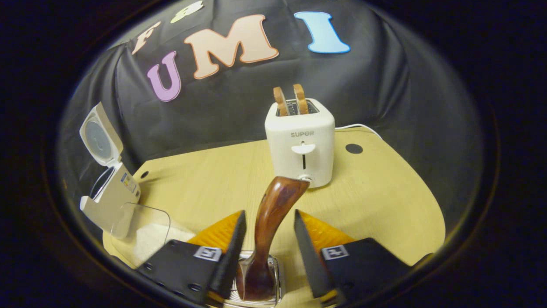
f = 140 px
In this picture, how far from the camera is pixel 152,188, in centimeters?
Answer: Along the camera's viewing axis, pixel 152,188 is 35.3cm out.
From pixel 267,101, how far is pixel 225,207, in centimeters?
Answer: Taking depth into account, pixel 267,101 and pixel 225,207 are 44.8cm apart.
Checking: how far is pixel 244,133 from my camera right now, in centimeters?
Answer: The camera sees pixel 244,133 at a depth of 59.4cm.
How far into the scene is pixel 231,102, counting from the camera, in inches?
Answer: Relative to the camera, pixel 231,102 sits at a depth of 20.5in.
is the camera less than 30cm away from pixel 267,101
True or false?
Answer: False
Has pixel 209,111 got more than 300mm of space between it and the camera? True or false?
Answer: True
